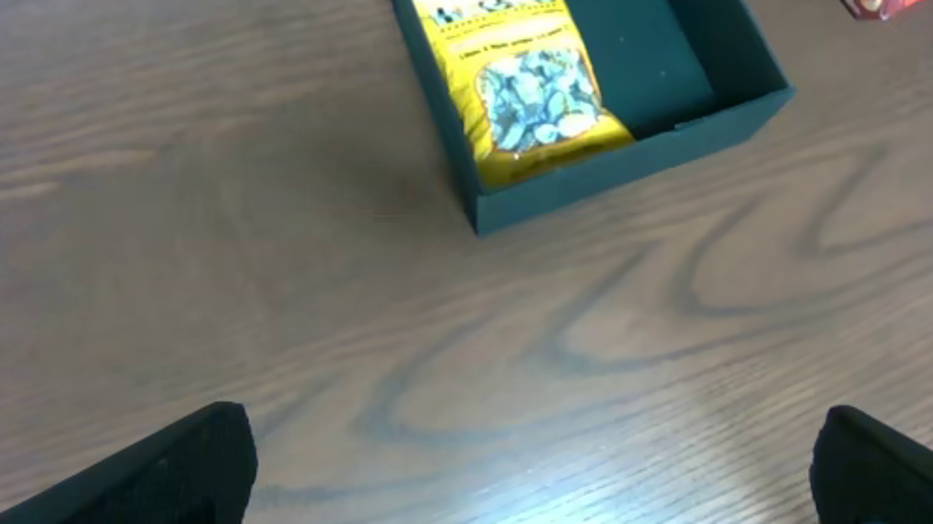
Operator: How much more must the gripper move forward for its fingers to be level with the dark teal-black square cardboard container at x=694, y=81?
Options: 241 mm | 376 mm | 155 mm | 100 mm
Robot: 376 mm
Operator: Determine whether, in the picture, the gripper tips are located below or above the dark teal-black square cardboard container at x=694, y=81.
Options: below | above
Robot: below
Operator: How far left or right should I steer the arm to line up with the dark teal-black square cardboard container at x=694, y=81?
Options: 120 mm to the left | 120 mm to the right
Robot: 120 mm to the right
